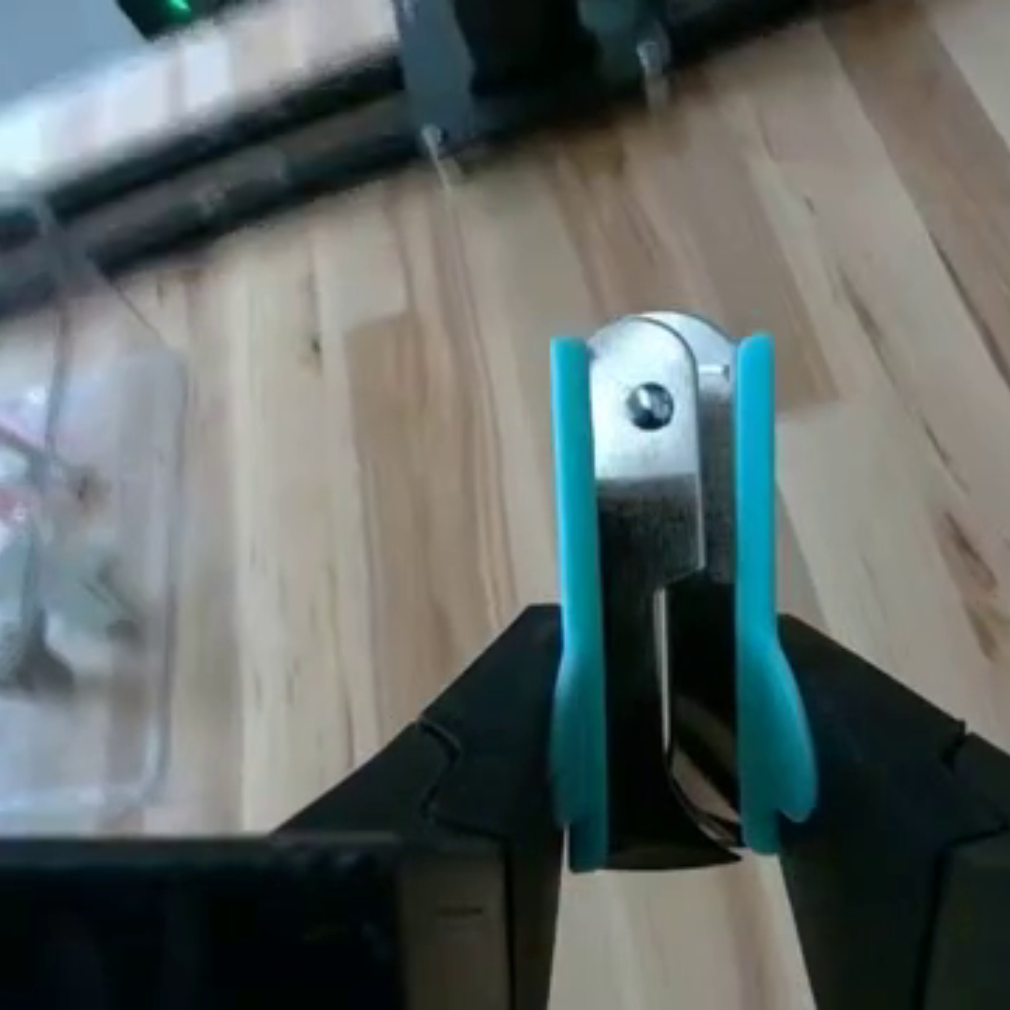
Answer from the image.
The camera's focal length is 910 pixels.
the teal-handled staple remover at (680, 753) longest dimension: 0.057 m
the teal-handled staple remover at (680, 753) - width: 0.022 m
the teal-handled staple remover at (680, 753) depth value: 0.092 m
